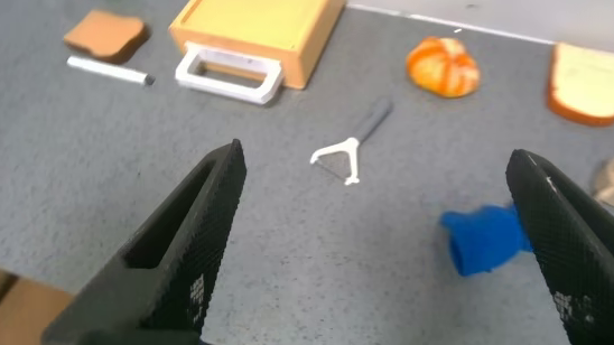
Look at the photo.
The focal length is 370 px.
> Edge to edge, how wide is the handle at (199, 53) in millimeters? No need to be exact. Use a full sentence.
The breadth of the handle at (199, 53) is about 66 millimeters.
